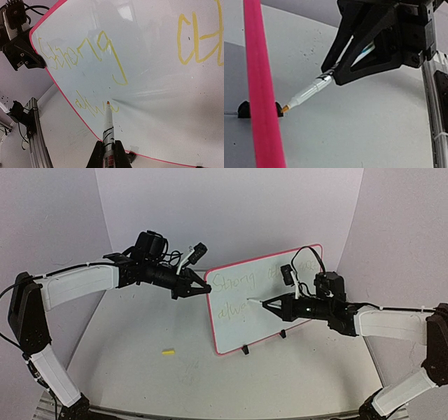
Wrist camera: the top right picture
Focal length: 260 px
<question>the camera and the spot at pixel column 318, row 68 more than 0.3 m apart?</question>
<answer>Yes.</answer>
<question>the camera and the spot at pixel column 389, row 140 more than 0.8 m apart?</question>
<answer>No.</answer>
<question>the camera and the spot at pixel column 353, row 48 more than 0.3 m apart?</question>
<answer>No.</answer>
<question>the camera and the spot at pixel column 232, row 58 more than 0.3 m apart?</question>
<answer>Yes.</answer>
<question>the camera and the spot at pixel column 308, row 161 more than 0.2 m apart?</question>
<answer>Yes.</answer>
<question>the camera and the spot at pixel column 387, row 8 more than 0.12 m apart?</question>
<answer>Yes.</answer>
